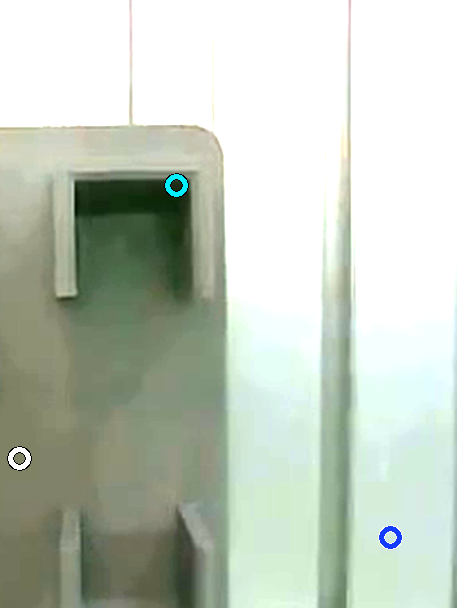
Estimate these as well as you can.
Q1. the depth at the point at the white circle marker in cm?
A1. 24.6 cm

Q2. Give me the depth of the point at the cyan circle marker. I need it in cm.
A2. 22.2 cm

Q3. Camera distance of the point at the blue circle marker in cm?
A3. 27.0 cm

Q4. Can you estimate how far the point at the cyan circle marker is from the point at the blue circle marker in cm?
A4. 12.4 cm

